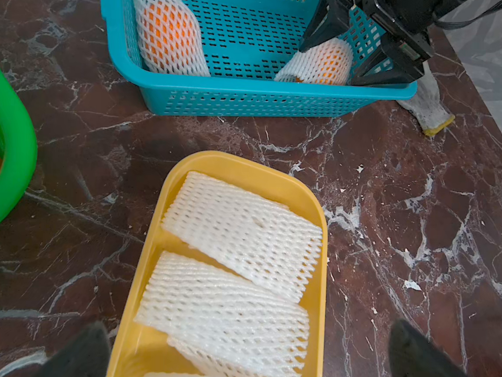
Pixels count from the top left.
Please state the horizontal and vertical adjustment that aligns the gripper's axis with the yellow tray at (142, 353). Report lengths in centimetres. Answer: The gripper should go 9.0 centimetres left and 15.7 centimetres down.
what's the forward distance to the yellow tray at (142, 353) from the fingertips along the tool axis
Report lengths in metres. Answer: 0.097 metres along the approach axis.
